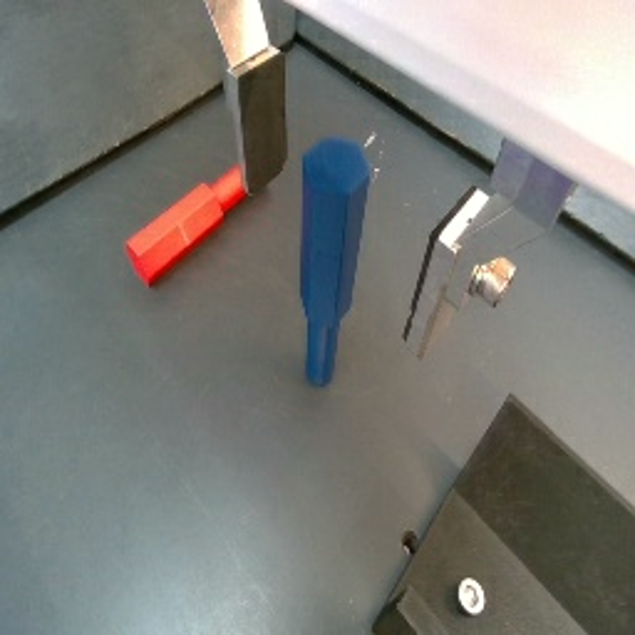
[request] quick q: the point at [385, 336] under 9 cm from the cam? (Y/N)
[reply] N
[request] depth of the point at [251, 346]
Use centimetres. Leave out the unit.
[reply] 21.2
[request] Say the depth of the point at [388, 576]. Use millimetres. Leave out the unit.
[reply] 163
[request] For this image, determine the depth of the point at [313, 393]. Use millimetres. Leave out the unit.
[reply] 201
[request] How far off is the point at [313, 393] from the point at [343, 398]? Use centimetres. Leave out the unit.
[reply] 1.5
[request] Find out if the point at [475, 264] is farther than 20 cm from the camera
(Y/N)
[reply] N
